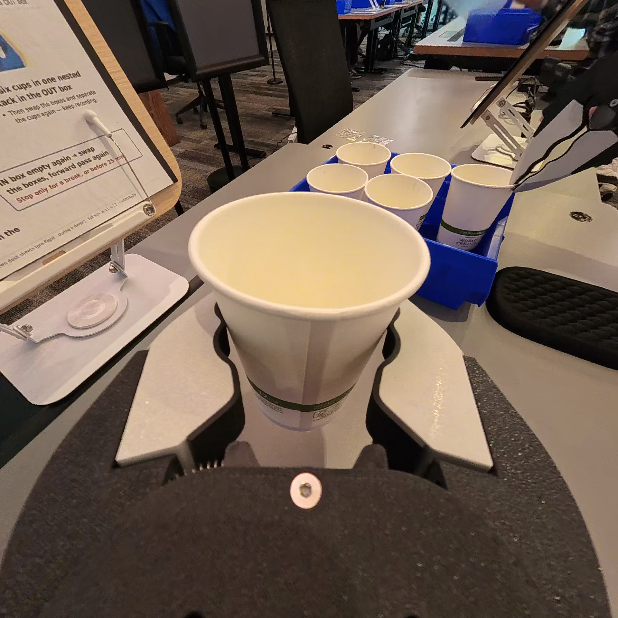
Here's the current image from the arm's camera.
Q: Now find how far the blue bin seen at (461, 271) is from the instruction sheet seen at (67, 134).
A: 16.8 inches.
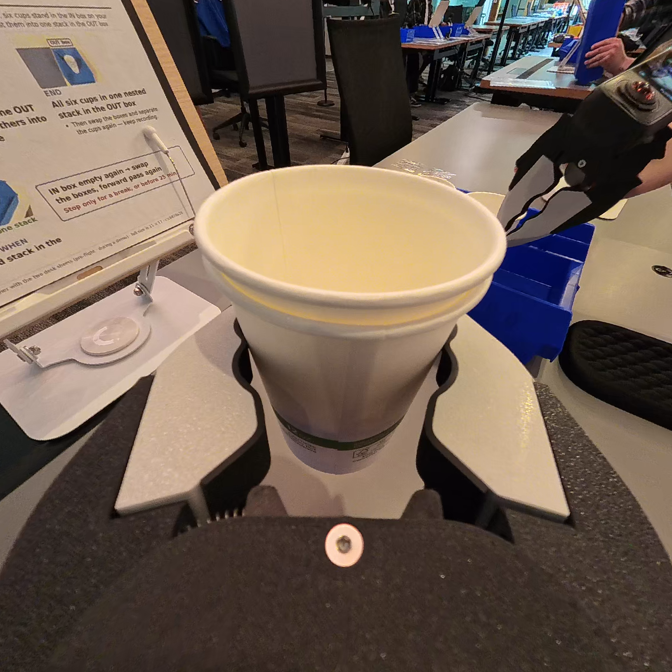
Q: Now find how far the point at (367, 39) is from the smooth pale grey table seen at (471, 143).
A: 19.4 inches.
